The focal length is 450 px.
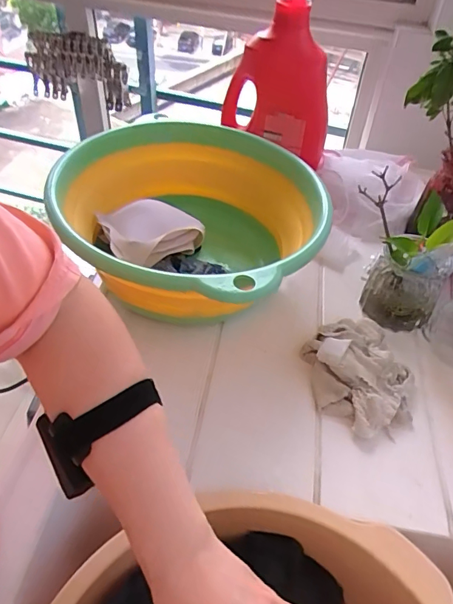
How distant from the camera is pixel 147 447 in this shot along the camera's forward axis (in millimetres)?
325

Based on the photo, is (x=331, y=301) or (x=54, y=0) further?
(x=54, y=0)

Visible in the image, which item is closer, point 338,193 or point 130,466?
point 130,466

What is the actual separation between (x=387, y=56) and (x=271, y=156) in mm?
521

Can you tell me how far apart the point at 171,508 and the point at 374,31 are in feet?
3.41

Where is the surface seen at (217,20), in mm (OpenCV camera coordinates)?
(-22, -660, 1052)

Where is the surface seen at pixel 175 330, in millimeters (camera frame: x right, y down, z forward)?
(-68, 37, 594)

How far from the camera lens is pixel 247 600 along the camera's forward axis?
0.978 ft

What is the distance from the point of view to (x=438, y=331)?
1.971ft

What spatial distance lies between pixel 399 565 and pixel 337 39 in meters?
1.05

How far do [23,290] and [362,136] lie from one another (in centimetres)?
101.1

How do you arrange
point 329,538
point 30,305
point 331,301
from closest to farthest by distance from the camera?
1. point 30,305
2. point 329,538
3. point 331,301

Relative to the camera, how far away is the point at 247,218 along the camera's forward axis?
28.92 inches

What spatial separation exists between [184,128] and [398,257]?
38.8 cm

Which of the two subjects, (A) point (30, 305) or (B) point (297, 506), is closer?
(A) point (30, 305)

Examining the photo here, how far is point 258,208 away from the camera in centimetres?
72.4

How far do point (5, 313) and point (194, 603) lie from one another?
226mm

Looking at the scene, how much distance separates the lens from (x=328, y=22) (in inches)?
38.74

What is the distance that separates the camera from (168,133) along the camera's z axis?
2.380 ft

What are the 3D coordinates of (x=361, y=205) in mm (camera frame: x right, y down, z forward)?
(232, -167, 772)

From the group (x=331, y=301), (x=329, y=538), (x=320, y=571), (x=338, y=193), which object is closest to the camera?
(x=329, y=538)

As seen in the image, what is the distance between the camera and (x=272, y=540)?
461 millimetres

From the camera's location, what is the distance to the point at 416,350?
1.994 feet
